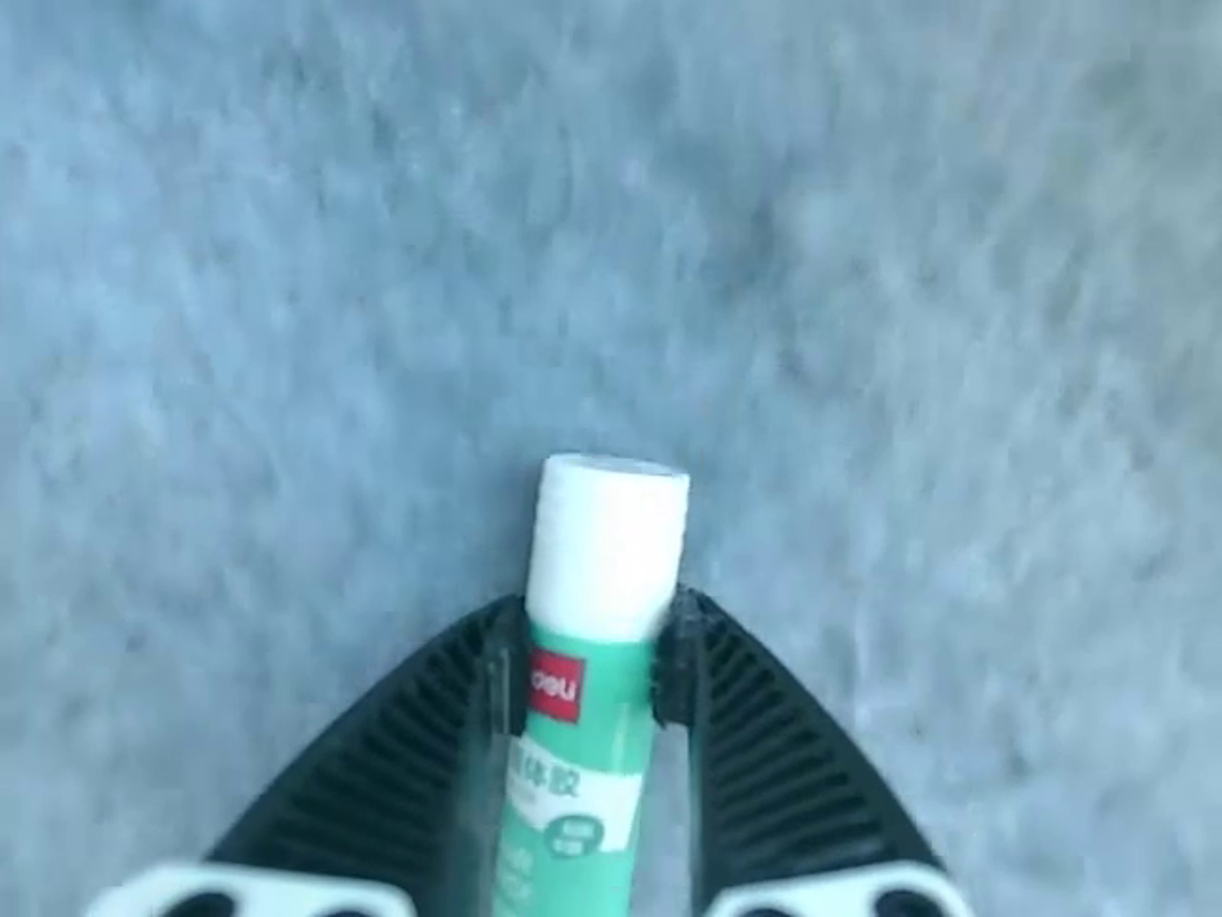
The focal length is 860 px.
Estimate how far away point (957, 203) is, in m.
0.115
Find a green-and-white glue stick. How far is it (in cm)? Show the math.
Position in the image: (608, 526)
Edge pixels: (531, 684), (649, 699)
Size in the image = √((649 − 531)² + (699 − 684)²) = 119 px
True size ≈ 1.6 cm
Depth = focal length × true size ÷ size in the image = 860 × 1.6 ÷ 119 = 11.6 cm
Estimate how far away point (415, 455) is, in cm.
12.0
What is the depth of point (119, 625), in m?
0.123
